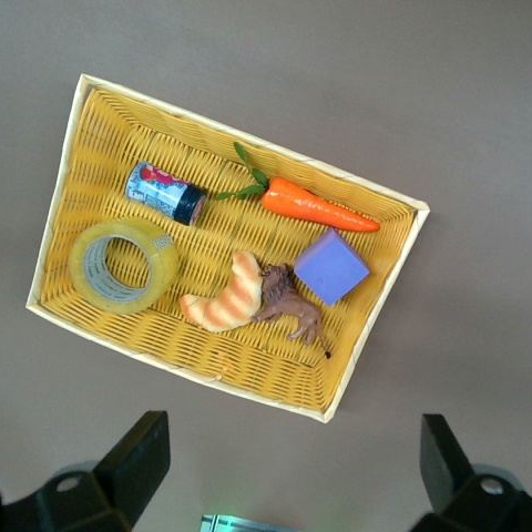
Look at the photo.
If the right side of the image is trimmed away right up to the gripper, is the croissant removed?
Answer:
no
Suppose the croissant was the goal and the gripper had been traveling to the right as the camera sees it. Has it overshot or stopped short?
Answer:
overshot
To move the tape toward the frame edge it is already nearest, should the wrist yaw right or left?
Answer:
right
Does dragging the tape leftward take it away from the middle of the image?
Answer:
yes
